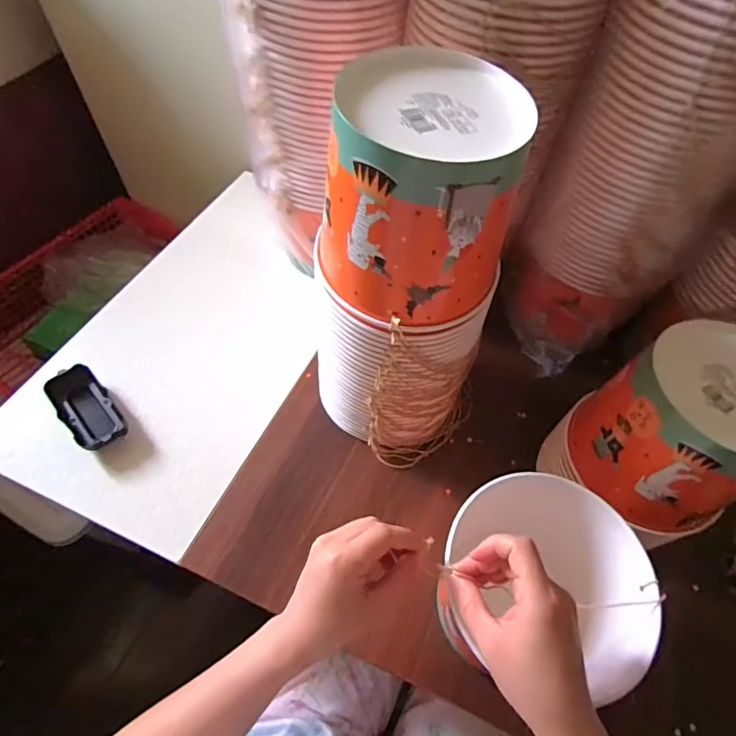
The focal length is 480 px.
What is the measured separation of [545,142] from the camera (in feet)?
1.501

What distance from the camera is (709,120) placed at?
368mm

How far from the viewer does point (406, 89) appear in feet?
1.093

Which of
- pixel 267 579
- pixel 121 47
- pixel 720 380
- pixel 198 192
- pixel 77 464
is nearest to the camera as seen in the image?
pixel 720 380

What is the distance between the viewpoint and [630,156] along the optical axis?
1.371ft

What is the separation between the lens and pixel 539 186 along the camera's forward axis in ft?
1.656

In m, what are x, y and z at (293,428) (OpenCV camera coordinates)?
(-0.089, 0.073, 0.568)

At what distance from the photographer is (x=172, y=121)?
1.094 metres

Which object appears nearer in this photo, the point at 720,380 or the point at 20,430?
the point at 720,380

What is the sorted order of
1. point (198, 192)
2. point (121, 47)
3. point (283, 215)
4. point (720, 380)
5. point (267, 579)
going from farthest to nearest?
point (198, 192) → point (121, 47) → point (283, 215) → point (267, 579) → point (720, 380)

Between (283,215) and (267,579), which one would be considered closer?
(267,579)

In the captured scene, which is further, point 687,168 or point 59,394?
point 59,394

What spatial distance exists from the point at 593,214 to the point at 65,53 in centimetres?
98.7

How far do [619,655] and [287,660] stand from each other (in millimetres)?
254

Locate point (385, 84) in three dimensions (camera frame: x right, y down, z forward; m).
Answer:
(0.012, -0.193, 0.333)

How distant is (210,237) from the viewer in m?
0.747

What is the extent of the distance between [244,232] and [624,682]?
0.720 metres

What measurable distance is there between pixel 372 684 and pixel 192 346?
1.599 feet

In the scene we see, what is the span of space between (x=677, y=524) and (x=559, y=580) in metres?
0.126

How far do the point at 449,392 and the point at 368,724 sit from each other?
393 millimetres

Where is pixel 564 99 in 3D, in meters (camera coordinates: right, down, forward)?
(0.177, -0.241, 0.431)

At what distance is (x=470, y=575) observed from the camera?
32.2 centimetres

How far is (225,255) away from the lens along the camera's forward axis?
0.744 metres
